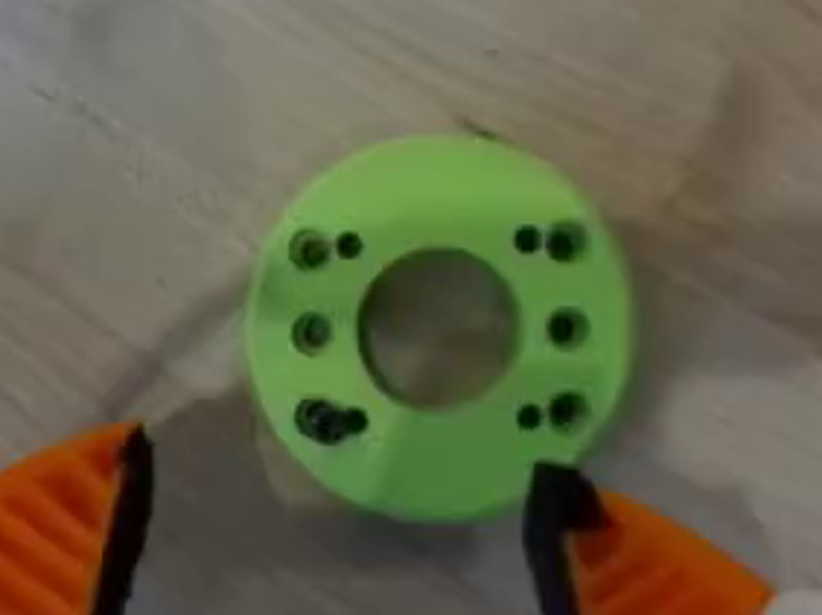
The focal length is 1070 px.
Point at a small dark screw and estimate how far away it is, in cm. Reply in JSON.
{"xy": [319, 427], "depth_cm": 24.8}
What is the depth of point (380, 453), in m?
0.244
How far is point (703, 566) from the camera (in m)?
0.179
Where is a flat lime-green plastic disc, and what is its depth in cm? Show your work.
Pixel: (444, 187)
Endpoints: (289, 449), (584, 203)
Size in the image = √((584 - 289)² + (449 - 203)²) = 384 px
Actual size ≈ 8.6 cm
Depth = focal length · actual size / size in the image = 1070 · 8.6 / 384 = 24.0 cm
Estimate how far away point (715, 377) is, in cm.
25.6
